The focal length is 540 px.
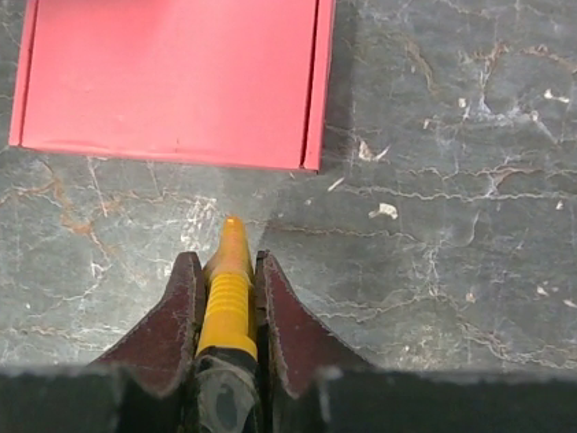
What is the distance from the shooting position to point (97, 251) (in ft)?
0.773

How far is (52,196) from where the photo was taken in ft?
0.784

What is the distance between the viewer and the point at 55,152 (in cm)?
24.0

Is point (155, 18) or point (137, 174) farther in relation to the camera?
point (137, 174)

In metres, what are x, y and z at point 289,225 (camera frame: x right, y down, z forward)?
(0.000, 0.004, 0.225)

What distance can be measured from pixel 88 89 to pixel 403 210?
0.449 feet

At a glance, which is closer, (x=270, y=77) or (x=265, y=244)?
(x=270, y=77)

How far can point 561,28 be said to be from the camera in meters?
0.213

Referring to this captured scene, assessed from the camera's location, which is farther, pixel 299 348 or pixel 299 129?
pixel 299 129

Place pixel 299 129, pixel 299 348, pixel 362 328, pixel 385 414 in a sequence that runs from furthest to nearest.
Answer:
pixel 362 328, pixel 299 129, pixel 299 348, pixel 385 414

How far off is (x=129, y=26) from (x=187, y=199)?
76 mm

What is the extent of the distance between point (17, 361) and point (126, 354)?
0.193 meters

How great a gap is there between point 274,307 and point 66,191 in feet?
0.557

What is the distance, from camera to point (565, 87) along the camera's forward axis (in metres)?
0.212

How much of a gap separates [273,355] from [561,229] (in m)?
0.166

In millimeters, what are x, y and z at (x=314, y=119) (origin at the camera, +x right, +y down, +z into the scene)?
(9, -36, 200)

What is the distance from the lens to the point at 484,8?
0.217 m

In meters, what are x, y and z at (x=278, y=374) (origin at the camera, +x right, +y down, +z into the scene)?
(-0.001, 0.021, 0.073)

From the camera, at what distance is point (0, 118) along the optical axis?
0.799 ft

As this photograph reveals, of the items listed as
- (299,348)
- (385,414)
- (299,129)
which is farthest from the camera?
(299,129)

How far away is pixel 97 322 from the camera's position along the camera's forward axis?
235 mm

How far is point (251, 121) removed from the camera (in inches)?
7.99

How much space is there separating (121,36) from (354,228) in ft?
0.408
